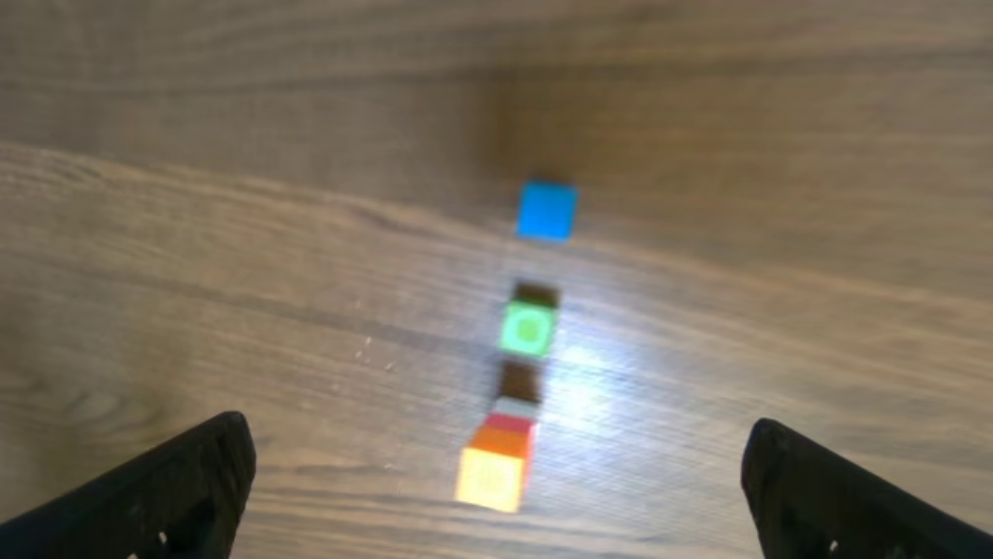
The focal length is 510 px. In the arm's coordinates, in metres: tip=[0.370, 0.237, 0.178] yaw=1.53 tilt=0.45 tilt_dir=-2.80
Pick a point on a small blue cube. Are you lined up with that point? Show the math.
Small blue cube: at (543, 219)
Spot straight below the gripper: (556, 320)
Gap right in the image ≈ -0.008 m
Gap up in the image ≈ 0.052 m
Image right, in the arm's axes = (cos(yaw), sin(yaw)) = (cos(1.53), sin(1.53)) = (0.041, 0.999)
Image up, in the arm's axes = (-sin(yaw), cos(yaw)) = (-0.999, 0.041)
Move = gap right · image right + gap up · image up = -0.008 · (0.041, 0.999) + 0.052 · (-0.999, 0.041) = (-0.052, -0.006) m
Target = tip + move = (0.370, 0.237) + (-0.052, -0.006) = (0.318, 0.231) m
Distance to move = √((-0.052)² + (-0.006)²) = 0.052 m
Lined up (within 0.02 m)? 0.052 ≥ 0.02, so no
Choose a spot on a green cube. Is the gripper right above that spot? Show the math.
Green cube: at (529, 320)
Spot straight below the gripper: (556, 320)
Gap right in the image ≈ -0.014 m
Gap up in the image ≈ -0.001 m
Image right, in the arm's axes = (cos(yaw), sin(yaw)) = (cos(1.53), sin(1.53)) = (0.041, 0.999)
Image up, in the arm's axes = (-sin(yaw), cos(yaw)) = (-0.999, 0.041)
Move = gap right · image right + gap up · image up = -0.014 · (0.041, 0.999) + (-0.001) · (-0.999, 0.041) = (0.000, -0.014) m
Target = tip + move = (0.370, 0.237) + (0.000, -0.014) = (0.370, 0.223) m
Distance to move = √(0.000² + (-0.014)²) = 0.014 m
Lined up (within 0.02 m)? 0.014 < 0.02, so yes
